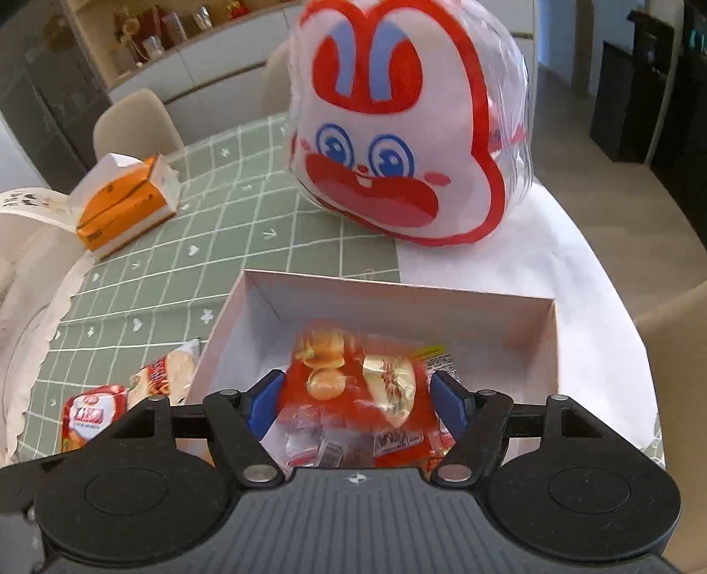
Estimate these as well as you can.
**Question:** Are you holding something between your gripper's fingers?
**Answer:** Yes, a red packet is between my fingers.

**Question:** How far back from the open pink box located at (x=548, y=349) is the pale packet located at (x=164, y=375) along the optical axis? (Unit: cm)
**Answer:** 7.4 cm

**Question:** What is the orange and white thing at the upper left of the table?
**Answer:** A pack of tissues

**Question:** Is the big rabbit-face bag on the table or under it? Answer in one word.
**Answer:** On

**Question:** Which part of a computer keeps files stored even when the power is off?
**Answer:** The storage drive

